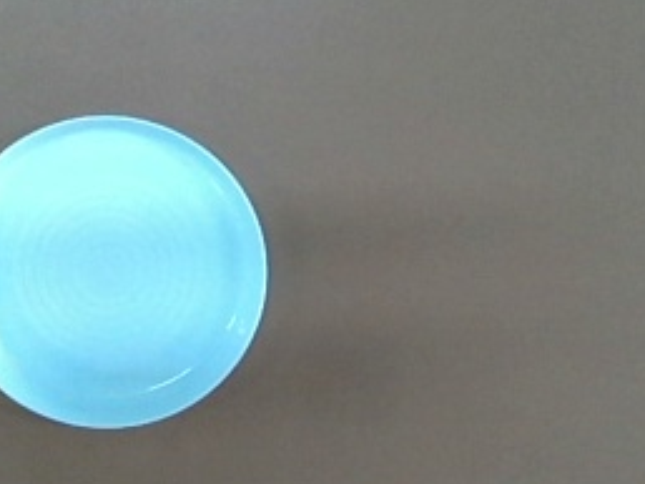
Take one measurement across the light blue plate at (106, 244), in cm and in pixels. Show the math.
Physical size ≈ 18.4 cm
Opposite edges: (105, 116), (105, 427)
Size in the image = 427 − 116 = 311 px
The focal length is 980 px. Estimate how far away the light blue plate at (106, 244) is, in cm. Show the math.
Distance = focal length × physical size ÷ size in the image = 980 × 18.4 ÷ 311 = 58.0 cm
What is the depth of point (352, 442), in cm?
60.8
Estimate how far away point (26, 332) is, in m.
0.578
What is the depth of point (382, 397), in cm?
60.4
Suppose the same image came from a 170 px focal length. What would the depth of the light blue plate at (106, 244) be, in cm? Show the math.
Distance = focal length × physical size ÷ size in the image = 170 × 18.4 ÷ 311 = 10.1 cm
